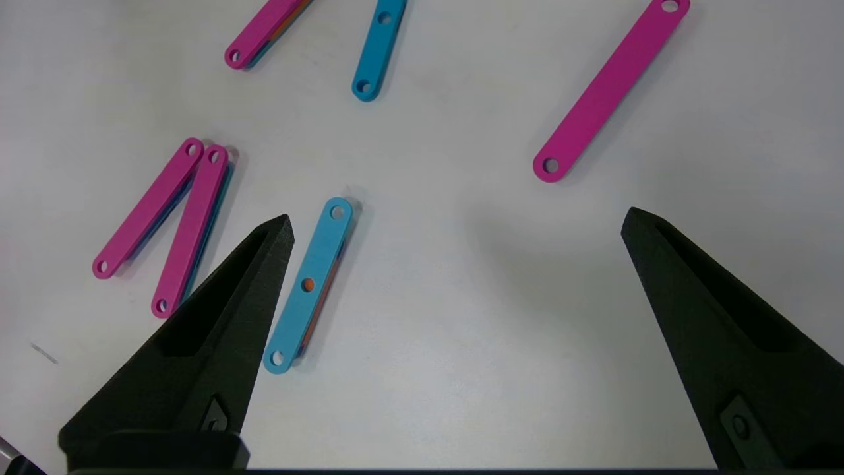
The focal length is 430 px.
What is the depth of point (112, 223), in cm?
33.7
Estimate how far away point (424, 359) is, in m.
0.259
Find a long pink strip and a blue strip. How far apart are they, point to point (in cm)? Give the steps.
Long pink strip: pixel (177, 271), depth ≈ 30.1 cm
Blue strip: pixel (376, 47), depth ≈ 28.8 cm
Gap in the image plane ≈ 20.8 cm
Depth gap = 30.1 - 28.8 = 1.3 cm
Total distance = √(gap in the image plane² + depth gap²) = √(20.8² + 1.3²) = 20.8 cm
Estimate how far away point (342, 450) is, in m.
0.264
